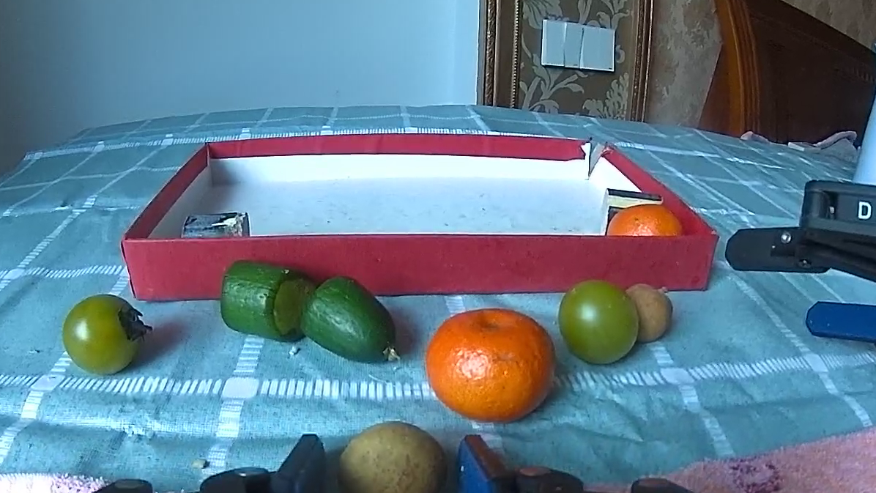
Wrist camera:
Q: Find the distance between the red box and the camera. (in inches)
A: 14.7
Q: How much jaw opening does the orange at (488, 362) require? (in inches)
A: 1.7
